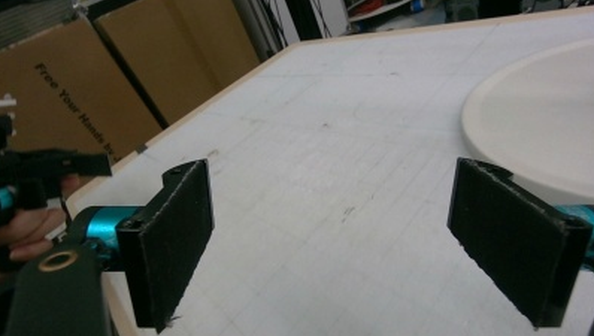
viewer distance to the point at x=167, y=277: 7.5 centimeters
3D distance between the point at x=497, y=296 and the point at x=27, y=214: 38.3 centimeters
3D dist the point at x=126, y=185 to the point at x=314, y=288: 36.0 centimeters
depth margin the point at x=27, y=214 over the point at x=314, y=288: 9.9 centimeters
